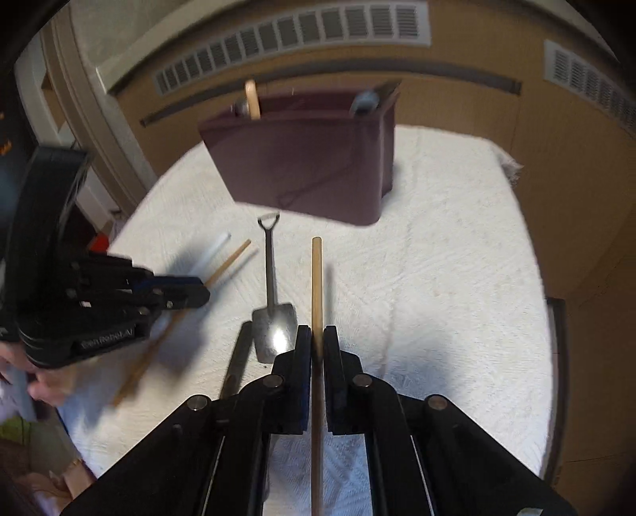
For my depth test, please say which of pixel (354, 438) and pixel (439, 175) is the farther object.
Pixel (439, 175).
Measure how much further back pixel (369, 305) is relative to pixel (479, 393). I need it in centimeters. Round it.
5 cm.
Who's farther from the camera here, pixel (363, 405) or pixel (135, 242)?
Pixel (135, 242).
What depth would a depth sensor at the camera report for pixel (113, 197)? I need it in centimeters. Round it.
56 cm.
